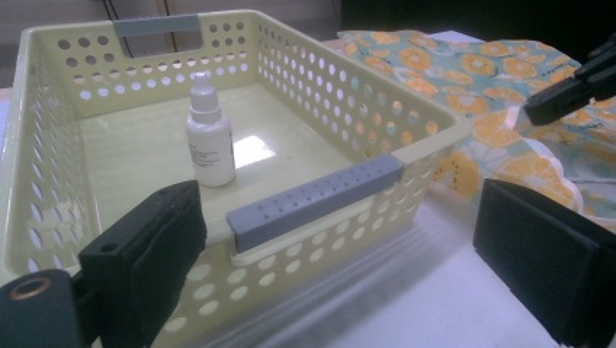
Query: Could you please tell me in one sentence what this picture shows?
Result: A small white bottle stands inside a pale yellow perforated basket on a white surface, with a fruit-patterned cloth beside it and dark gripper jaws in the foreground.
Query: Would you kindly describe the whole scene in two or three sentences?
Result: A pale yellow plastic basket with round holes and grey handles sits on a white surface, holding a small white bottle with printed text. To its right lies a crumpled cloth with an orange-slice pattern on a greenish background, and a dark object reaches in from the right edge. Two dark gripper jaws are visible in the foreground, one on each side.
Query: How far apart, point to point, are the point at (73, 35) and the bottle near (209, 137)?
Result: roughly 185 millimeters
Query: Answer this for the image: the point at (105, 16) closer to the camera than the point at (600, 321)? Write 1 for yes and 0 for no.
Result: 0
Query: I'd like the distance from the camera to the bottle near (209, 137).
Result: roughly 214 millimeters
